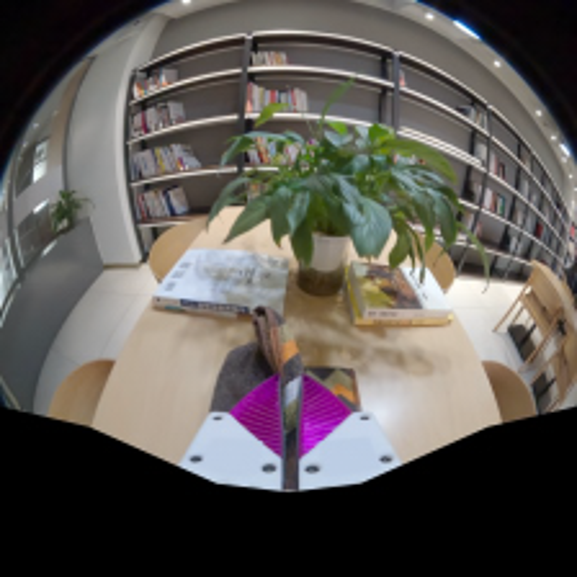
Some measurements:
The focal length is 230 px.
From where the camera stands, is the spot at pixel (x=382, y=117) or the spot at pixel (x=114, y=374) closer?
spot at pixel (x=114, y=374)
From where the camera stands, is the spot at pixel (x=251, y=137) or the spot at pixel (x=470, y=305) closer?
spot at pixel (x=251, y=137)
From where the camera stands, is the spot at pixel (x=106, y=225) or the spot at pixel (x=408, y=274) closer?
spot at pixel (x=408, y=274)
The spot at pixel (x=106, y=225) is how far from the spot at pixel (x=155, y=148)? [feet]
2.8
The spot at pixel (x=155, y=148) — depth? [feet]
4.4
